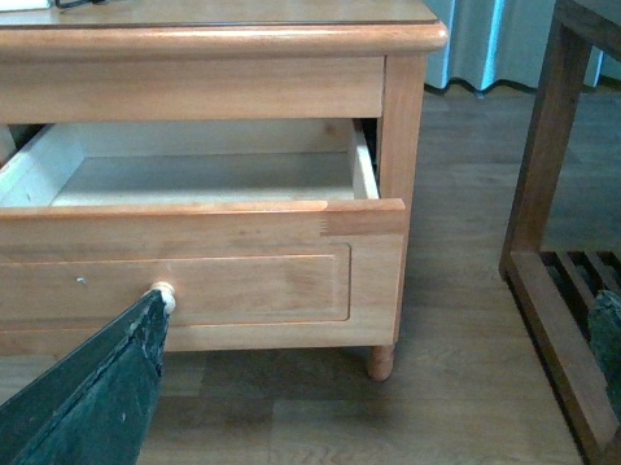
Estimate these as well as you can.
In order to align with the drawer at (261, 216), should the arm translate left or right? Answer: Left.
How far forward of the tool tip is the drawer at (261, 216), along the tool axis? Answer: Approx. 23.2 centimetres.
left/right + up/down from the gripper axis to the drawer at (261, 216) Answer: 5.5 centimetres to the left and 13.3 centimetres down.
